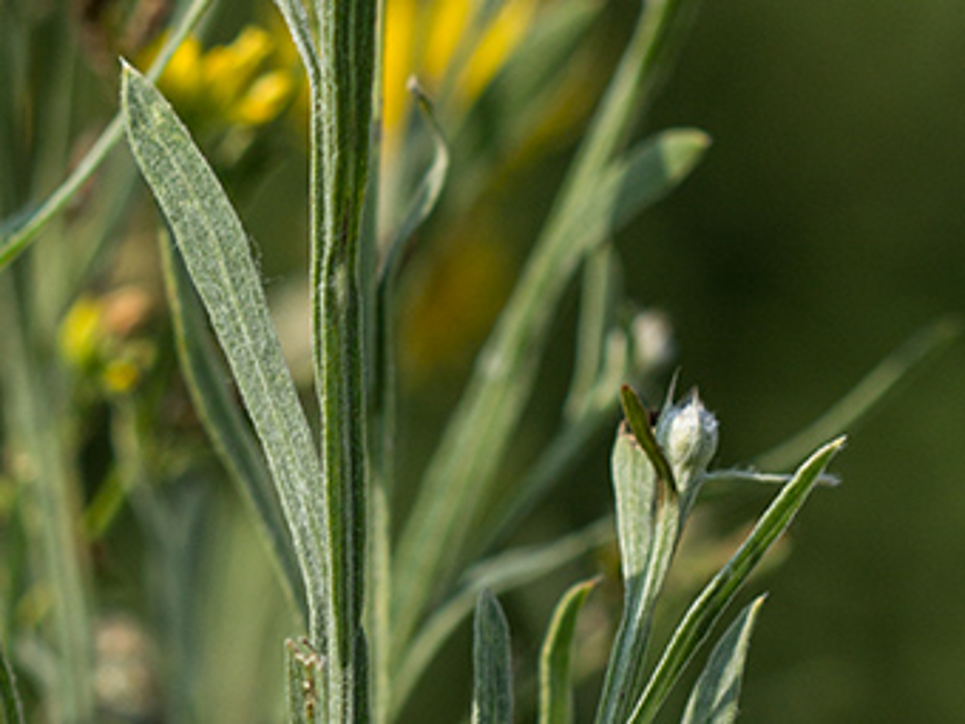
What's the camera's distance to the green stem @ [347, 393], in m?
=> roughly 0.261m
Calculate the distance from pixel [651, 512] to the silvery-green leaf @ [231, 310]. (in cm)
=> roughly 3.6cm
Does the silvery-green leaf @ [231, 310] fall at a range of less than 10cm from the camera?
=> no
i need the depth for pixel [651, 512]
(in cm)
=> roughly 27.6cm
